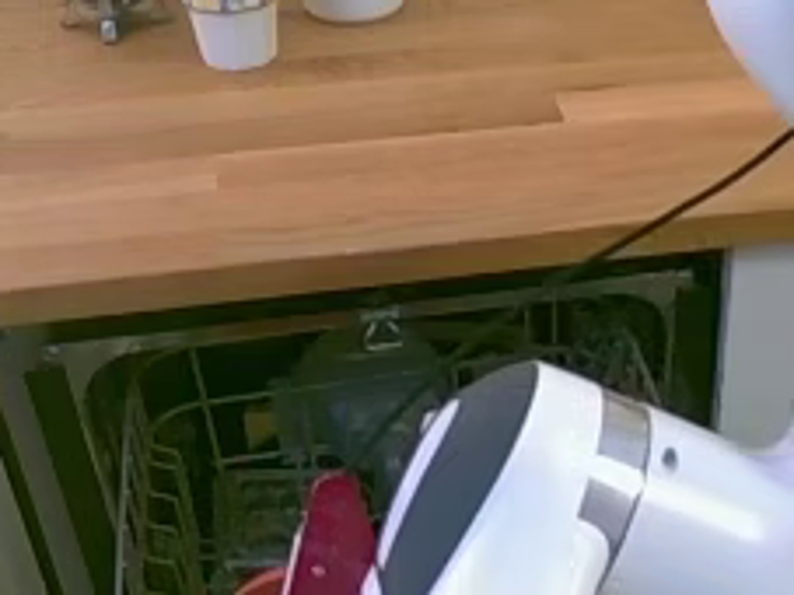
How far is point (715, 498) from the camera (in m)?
0.49
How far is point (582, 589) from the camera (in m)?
0.47
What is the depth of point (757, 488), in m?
0.50
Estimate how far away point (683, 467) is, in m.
0.49
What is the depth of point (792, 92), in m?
0.41
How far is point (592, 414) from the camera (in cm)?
49.0
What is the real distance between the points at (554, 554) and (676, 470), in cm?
5.9
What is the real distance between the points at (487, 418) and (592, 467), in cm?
4.1
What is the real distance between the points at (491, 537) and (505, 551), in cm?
0.7
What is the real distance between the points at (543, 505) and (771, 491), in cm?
9.2
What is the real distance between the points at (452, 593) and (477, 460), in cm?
4.7
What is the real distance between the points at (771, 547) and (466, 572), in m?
0.11
